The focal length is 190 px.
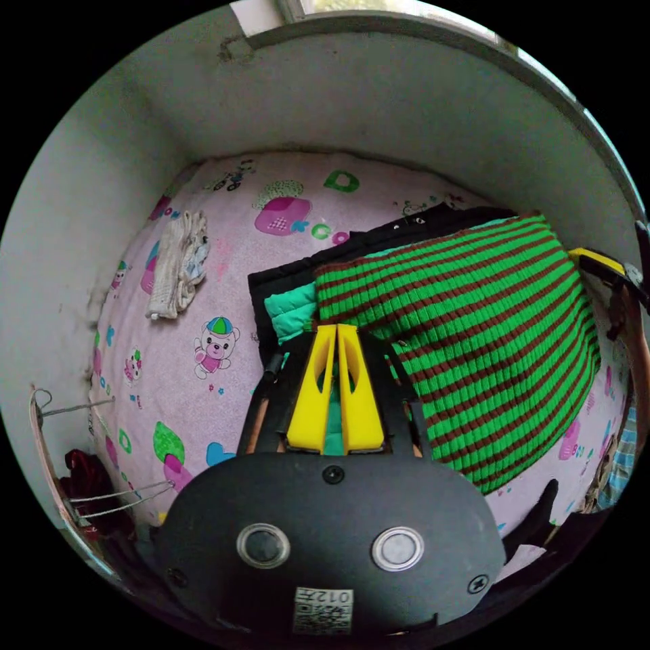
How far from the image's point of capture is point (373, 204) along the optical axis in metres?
0.310

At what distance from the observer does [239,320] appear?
29.8 cm

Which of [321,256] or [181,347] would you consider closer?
[321,256]

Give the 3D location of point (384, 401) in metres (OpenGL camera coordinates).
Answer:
(0.025, -0.030, -0.075)

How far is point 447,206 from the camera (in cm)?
26.7

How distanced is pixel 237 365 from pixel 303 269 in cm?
18.1

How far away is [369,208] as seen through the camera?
0.309 metres

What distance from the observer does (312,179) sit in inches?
13.49

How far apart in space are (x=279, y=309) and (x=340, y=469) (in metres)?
0.136

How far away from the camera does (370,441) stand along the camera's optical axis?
6.2 centimetres

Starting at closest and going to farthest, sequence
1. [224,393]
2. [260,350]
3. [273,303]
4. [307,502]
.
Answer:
[307,502] < [273,303] < [260,350] < [224,393]

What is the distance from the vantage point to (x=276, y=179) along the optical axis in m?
0.358

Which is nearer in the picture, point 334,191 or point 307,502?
point 307,502

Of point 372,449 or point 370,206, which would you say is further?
point 370,206

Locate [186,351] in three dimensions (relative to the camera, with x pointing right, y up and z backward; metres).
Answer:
(-0.264, -0.039, -0.302)

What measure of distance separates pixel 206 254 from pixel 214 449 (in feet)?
1.249

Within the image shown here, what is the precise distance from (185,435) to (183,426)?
16 millimetres

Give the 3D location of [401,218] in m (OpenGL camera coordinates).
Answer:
(0.127, 0.191, -0.278)

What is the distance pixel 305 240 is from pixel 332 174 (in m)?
0.197

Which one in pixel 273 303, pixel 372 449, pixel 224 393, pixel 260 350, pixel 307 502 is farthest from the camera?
pixel 224 393

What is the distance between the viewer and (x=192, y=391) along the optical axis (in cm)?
28.4

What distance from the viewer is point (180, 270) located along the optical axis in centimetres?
31.0

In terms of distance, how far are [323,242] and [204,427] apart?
0.385 m
